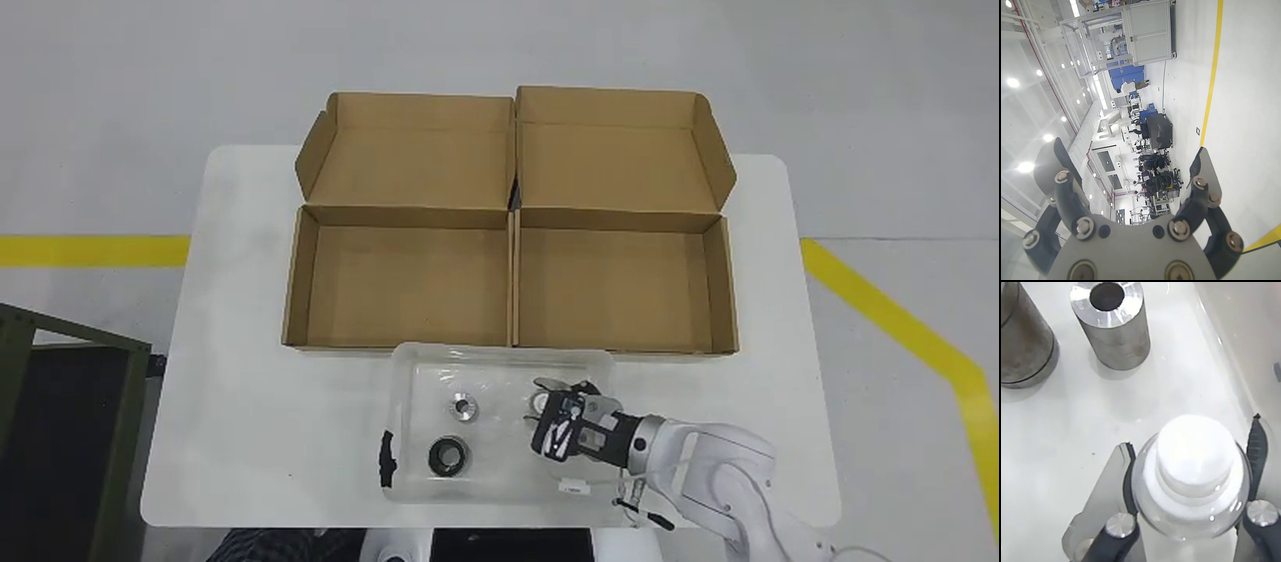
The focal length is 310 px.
[INFO] closer: the spot at pixel (1023, 375) or the cylinder seen at (1113, 323): The cylinder seen at (1113, 323)
[INFO] the spot at pixel (1046, 468) z distance from camera: 0.208 m
[INFO] measured depth of the spot at pixel (1105, 438): 0.208 m
[INFO] the spot at pixel (1231, 543) observed depth: 0.180 m
